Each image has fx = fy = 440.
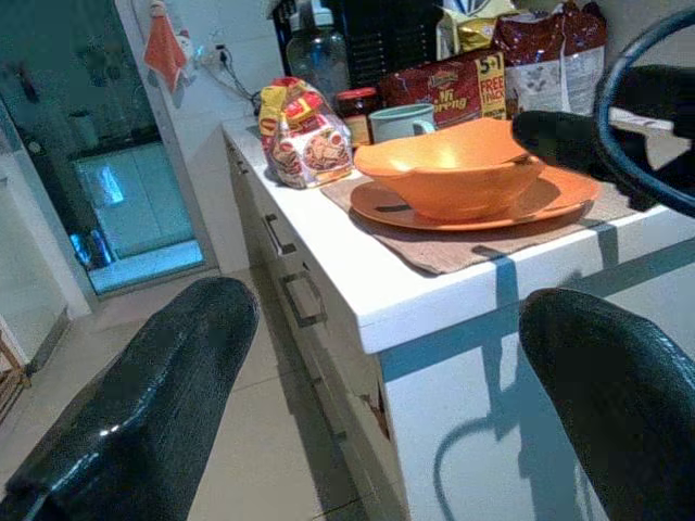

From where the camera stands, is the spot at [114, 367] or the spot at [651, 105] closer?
the spot at [114, 367]
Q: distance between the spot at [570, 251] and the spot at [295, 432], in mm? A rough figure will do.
roughly 991 millimetres
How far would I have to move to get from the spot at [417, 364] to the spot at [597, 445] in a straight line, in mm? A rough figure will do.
roughly 266 millimetres
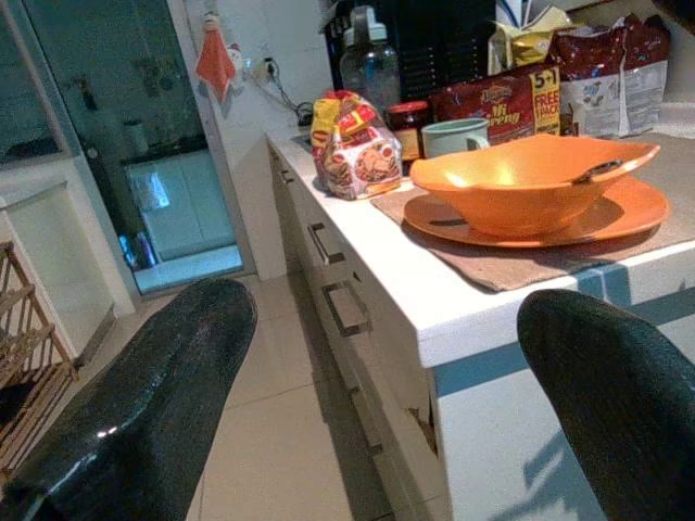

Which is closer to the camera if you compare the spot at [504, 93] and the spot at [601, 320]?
the spot at [601, 320]
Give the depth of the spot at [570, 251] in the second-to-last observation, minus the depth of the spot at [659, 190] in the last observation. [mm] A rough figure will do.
-102 millimetres
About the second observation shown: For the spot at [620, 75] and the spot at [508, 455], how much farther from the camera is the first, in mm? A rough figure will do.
roughly 258 millimetres
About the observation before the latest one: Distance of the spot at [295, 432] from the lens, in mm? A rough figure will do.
roughly 1144 millimetres
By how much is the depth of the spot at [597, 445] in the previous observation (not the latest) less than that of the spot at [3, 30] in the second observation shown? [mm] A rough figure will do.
1524 millimetres
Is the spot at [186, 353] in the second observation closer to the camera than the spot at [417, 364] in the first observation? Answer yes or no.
yes
